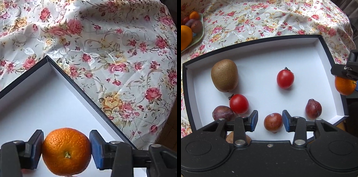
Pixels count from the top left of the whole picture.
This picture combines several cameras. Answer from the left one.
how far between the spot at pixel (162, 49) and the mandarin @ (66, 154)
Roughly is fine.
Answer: 27 cm
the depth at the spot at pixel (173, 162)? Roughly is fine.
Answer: 8 cm
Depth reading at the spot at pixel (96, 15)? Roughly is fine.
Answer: 28 cm
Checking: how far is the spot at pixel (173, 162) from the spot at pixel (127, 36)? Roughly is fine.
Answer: 25 cm
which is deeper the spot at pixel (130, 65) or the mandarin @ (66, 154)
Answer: The spot at pixel (130, 65)
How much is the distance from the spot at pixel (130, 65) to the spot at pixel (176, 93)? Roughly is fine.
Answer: 9 cm
